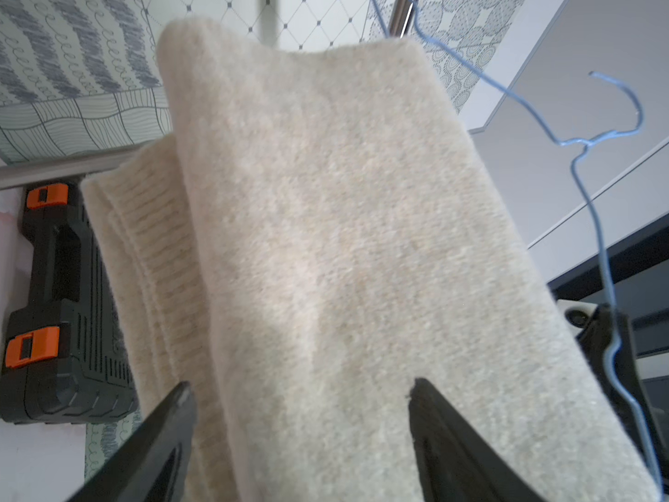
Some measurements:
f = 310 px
Could you work out how far sideways the hand needs to shift to line up with the black toolbox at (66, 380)? No need to be exact. Tell me briefly.
Looks like 30 centimeters left.
Project the fingertip-to-black toolbox vector onto the approach axis: how long is it? No need to be exact. Answer in a sentence.
That'd be 20 centimeters.
